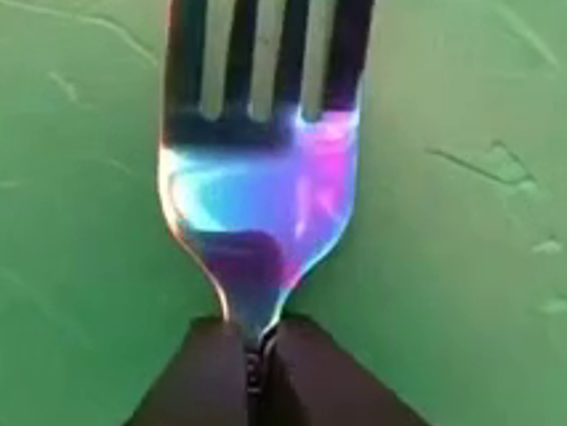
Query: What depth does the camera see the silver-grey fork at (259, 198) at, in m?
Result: It's 0.108 m away.
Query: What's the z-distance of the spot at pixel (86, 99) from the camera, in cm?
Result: The spot at pixel (86, 99) sits about 11.3 cm away.
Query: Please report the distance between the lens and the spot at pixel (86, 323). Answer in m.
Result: Approximately 0.115 m.
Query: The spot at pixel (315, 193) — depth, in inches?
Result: 4.3 in, roughly.
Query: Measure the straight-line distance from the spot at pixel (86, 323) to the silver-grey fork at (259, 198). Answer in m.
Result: approx 0.030 m
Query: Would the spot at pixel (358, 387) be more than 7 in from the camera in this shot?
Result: no
